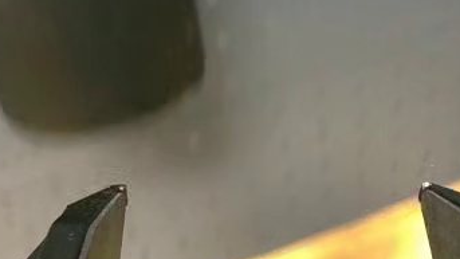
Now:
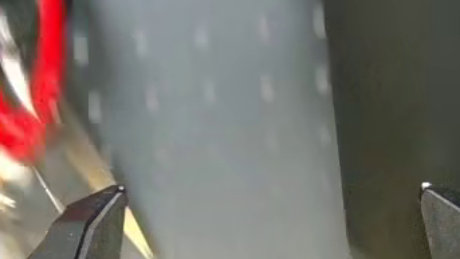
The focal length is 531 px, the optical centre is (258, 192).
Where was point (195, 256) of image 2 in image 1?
out of view
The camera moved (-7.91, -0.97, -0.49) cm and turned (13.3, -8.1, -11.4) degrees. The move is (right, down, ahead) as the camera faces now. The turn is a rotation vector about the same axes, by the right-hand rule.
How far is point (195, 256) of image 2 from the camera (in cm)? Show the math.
In image 1: out of view, so can't triangulate
Estimated depth ≈ 25.0 cm
